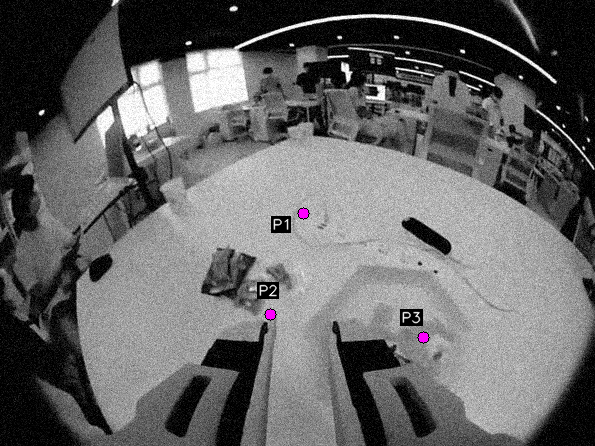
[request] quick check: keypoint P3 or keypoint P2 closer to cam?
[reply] Keypoint P3.
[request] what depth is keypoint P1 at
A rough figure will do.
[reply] Roughly 43 cm.
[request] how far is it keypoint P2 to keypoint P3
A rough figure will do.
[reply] Roughly 21 cm.
